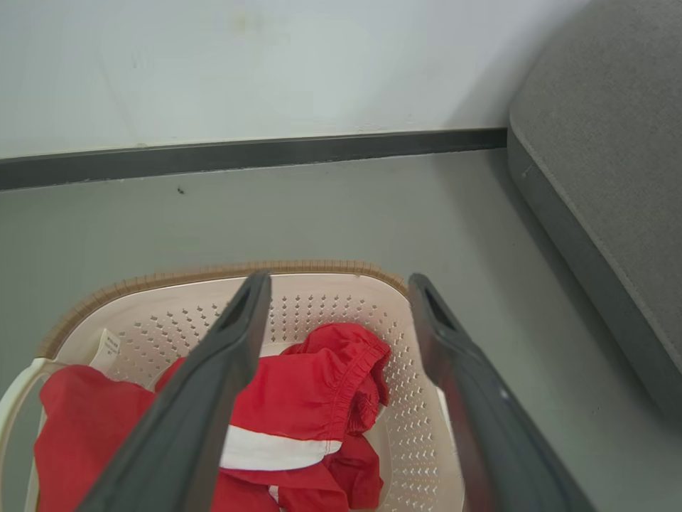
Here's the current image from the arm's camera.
1. what's the gap in depth from the point at x=49, y=38 to the point at x=481, y=29
Something like 12.5 centimeters.
2. At what distance from the camera does the point at x=668, y=397 appear?
Approximately 37.4 centimeters.
3. depth check: the point at x=275, y=397 vs the point at x=3, y=323, which is farther
The point at x=3, y=323 is deeper.
4. Which one is closer up, the point at x=96, y=299 or the point at x=630, y=215?
The closer one is the point at x=96, y=299.
